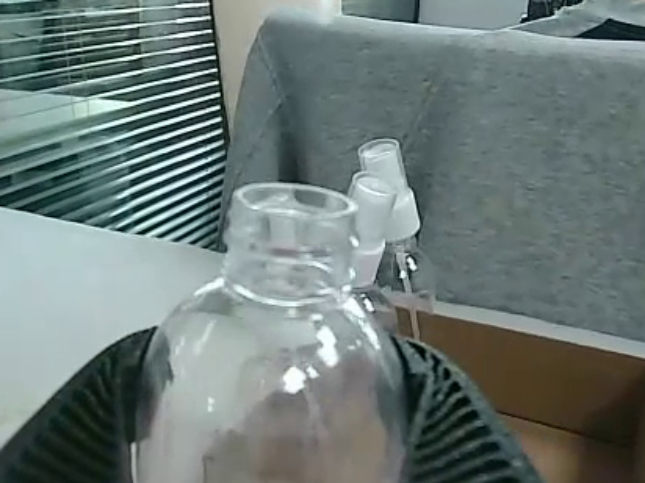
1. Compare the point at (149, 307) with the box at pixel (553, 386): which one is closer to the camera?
The box at pixel (553, 386).
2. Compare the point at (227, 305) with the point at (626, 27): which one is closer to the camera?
The point at (227, 305).
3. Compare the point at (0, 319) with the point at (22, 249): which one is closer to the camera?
The point at (0, 319).
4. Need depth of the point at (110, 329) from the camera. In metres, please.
0.441 meters.
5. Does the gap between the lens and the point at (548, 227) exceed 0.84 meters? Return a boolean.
False
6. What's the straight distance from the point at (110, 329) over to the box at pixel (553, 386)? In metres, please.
0.264 meters.
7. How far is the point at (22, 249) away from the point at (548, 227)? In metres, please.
0.396 meters.
